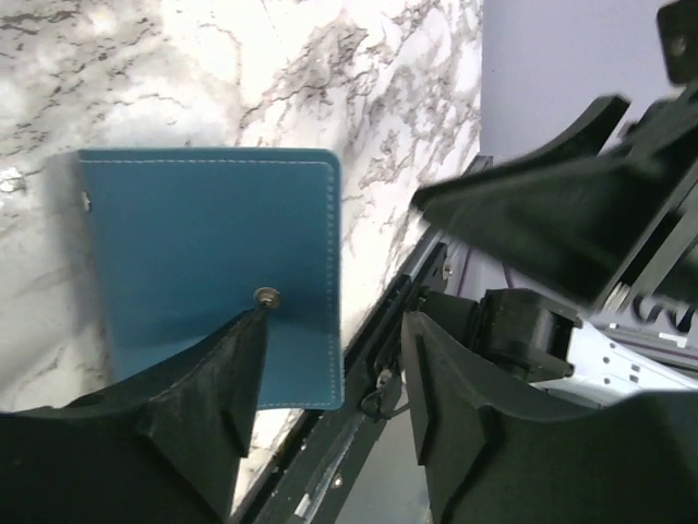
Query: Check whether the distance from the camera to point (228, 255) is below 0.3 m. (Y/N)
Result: Y.
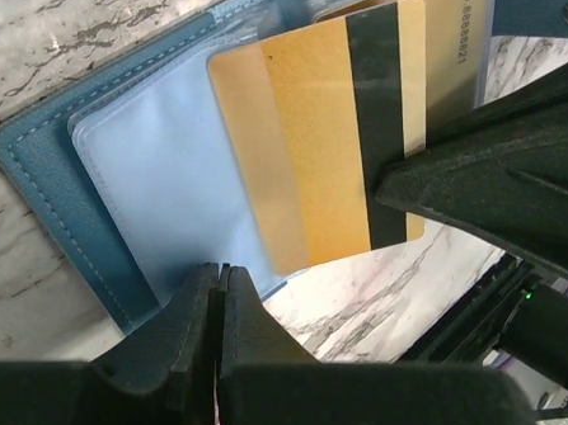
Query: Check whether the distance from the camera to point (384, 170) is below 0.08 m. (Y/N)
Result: N.
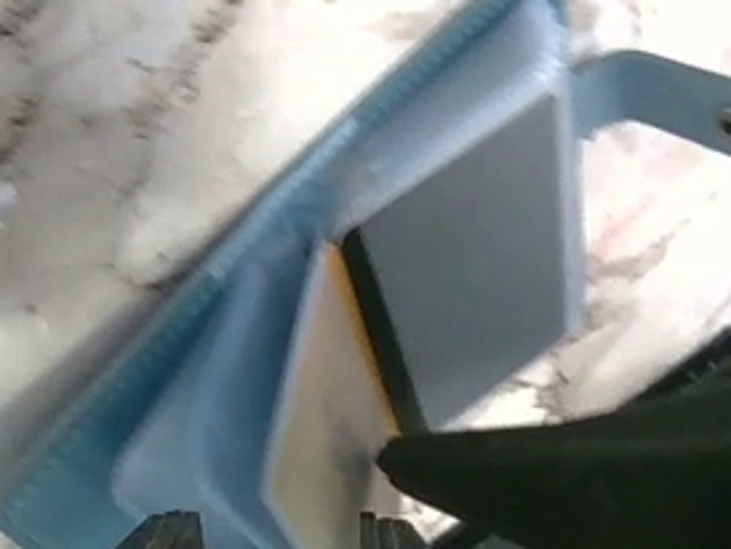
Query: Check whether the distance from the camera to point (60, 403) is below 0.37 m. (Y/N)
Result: Y.
